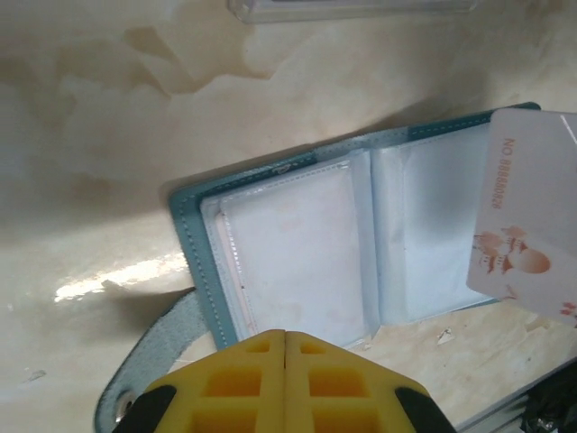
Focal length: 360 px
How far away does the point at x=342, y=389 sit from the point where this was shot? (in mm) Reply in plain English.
The z-distance from the camera to the point at x=342, y=389 is 74 millimeters.
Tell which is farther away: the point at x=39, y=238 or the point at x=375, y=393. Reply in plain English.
Of the point at x=39, y=238 and the point at x=375, y=393, the one with the larger depth is the point at x=39, y=238.
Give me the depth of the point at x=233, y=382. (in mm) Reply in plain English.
The camera is separated from the point at x=233, y=382 by 74 millimeters.
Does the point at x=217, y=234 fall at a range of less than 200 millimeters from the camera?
Yes
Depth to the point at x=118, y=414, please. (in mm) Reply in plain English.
The image puts the point at x=118, y=414 at a depth of 139 millimeters.
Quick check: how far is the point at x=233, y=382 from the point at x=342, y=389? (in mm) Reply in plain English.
The direct distance between the point at x=233, y=382 and the point at x=342, y=389 works out to 23 millimeters.
